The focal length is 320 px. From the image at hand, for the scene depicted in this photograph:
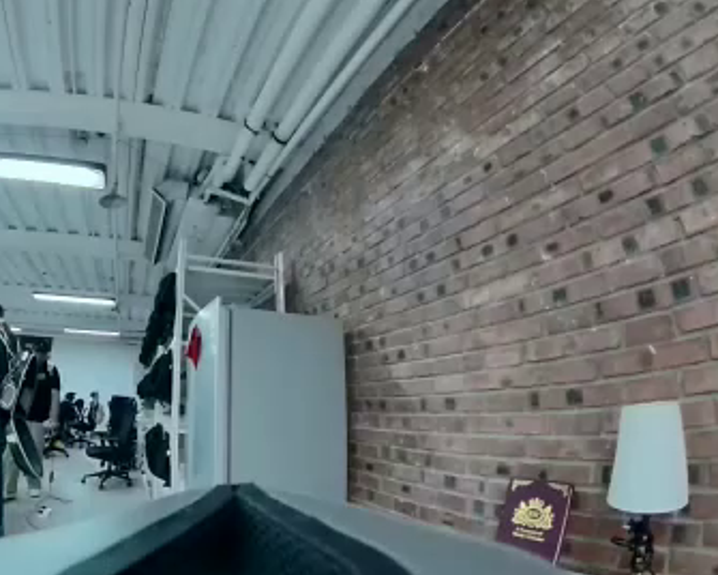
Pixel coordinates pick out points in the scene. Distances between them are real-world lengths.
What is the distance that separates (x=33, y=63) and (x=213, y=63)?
3.460 feet

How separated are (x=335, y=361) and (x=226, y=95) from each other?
1680 mm

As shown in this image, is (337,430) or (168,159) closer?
(337,430)

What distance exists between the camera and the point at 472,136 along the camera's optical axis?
42.10 inches

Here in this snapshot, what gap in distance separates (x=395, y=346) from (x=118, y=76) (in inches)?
78.50

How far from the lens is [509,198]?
959 mm

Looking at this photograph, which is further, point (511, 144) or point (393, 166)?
point (393, 166)

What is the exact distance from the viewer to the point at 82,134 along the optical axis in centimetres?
153.6

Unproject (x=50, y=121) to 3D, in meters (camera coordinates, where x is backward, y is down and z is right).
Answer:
(-1.229, -1.069, -1.653)

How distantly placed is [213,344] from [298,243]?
0.94m

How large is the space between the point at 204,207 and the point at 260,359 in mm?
1599

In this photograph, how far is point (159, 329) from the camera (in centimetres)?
148.5

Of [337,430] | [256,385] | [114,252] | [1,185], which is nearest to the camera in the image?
[256,385]

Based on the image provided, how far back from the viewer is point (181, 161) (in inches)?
84.62

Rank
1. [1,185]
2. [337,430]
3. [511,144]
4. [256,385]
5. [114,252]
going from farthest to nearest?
[114,252], [1,185], [337,430], [256,385], [511,144]

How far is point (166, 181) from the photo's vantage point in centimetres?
217.5

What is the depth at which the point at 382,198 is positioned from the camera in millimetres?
1365

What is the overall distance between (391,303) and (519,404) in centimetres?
56.4

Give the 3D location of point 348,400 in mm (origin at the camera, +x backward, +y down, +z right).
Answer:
(-1328, 463, -29)

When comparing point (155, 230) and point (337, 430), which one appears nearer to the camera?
point (337, 430)

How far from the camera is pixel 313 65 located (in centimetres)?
141.8

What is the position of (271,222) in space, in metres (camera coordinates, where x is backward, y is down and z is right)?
(-2.161, -0.456, -0.575)

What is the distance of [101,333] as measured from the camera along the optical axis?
3109 millimetres
